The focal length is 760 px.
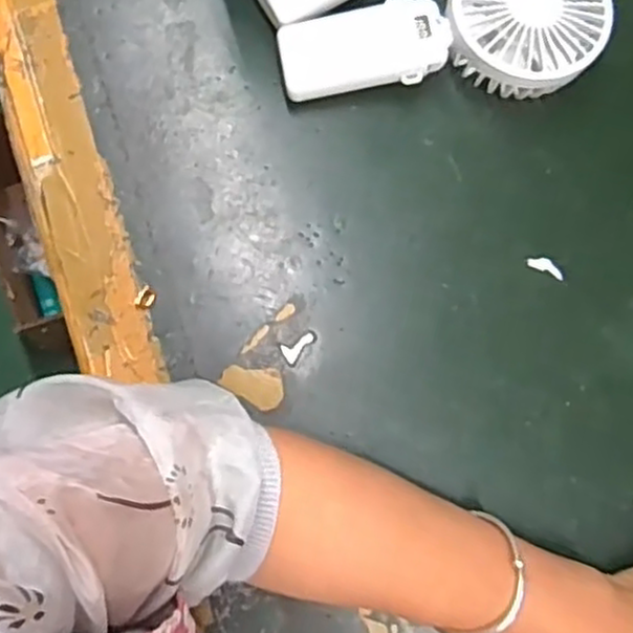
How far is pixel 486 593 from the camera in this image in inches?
14.50

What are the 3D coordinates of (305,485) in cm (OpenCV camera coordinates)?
(-0.7, 7.8, 37.0)

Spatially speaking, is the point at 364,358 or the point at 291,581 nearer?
the point at 291,581

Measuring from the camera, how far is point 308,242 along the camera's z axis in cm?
43.2

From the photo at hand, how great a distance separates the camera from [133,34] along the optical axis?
440 millimetres

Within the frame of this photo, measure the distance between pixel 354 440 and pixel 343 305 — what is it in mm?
73

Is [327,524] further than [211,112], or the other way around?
[211,112]

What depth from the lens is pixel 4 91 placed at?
1.405ft

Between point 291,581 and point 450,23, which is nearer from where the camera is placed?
point 291,581

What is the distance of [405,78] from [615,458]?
23.5 centimetres

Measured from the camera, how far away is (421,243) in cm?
43.3

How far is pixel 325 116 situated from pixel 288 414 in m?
0.175

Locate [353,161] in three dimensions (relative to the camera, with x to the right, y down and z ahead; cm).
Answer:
(2.1, -9.2, 44.1)

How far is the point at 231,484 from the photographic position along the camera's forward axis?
1.085 feet

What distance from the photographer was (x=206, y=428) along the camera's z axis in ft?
1.076

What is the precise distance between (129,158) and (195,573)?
0.752 feet

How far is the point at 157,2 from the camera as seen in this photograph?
1.455ft

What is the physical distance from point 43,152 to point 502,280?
27.4cm

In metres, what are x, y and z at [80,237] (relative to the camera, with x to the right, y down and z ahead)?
(-0.136, -0.045, 0.419)

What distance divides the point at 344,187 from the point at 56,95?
18.2 cm

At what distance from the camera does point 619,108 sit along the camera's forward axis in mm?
459
